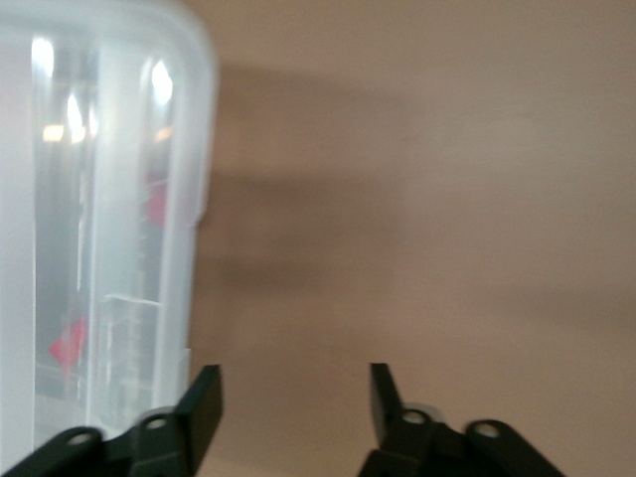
the spot at [466, 365] distance from viewpoint: 383 millimeters
distance between the spot at [607, 291] and the spot at [466, 365]: 146 millimeters
camera-to-spot at [401, 69] distance: 336 millimeters
